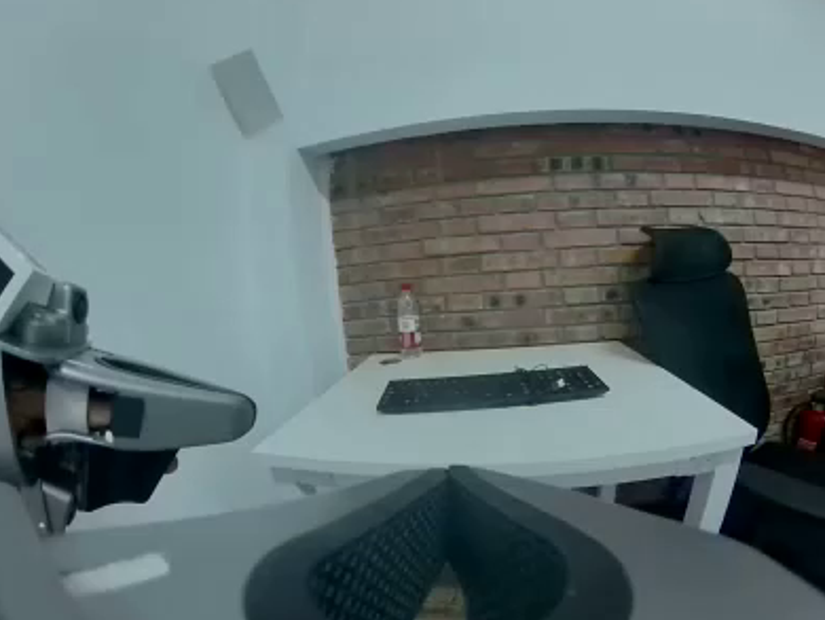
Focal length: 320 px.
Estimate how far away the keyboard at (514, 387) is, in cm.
63.6
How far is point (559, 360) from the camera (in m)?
0.82
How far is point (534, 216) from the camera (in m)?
0.93
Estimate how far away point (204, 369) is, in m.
0.63
